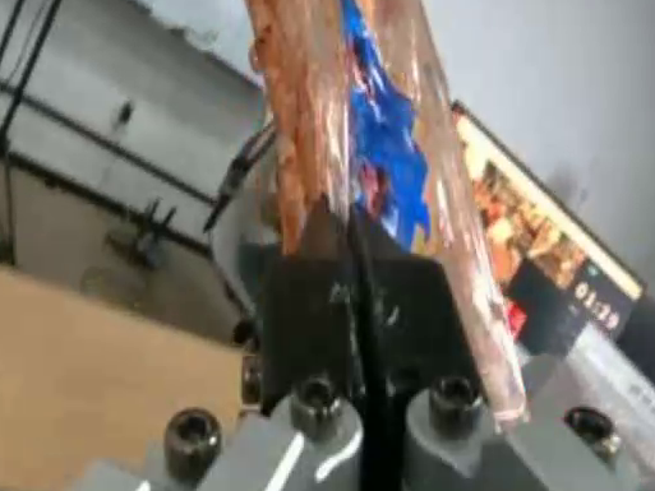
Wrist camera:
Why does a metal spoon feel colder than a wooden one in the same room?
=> Metal conducts heat away from your hand faster than wood does, even though both are at the same temperature.
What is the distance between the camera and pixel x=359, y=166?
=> About 0.15 m.
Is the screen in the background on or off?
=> On, showing a picture
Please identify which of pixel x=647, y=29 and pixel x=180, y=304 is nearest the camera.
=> That's pixel x=180, y=304.
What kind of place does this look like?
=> It looks like an indoor room with pale walls, a tan surface like a tabletop, and a screen in the background.
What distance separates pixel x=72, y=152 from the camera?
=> About 2.96 m.
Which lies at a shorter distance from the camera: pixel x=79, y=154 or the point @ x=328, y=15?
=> The point @ x=328, y=15, I think.
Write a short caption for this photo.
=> A robot gripper with dark fingers holds a shiny, crinkly plastic package in a room with a screen behind it.
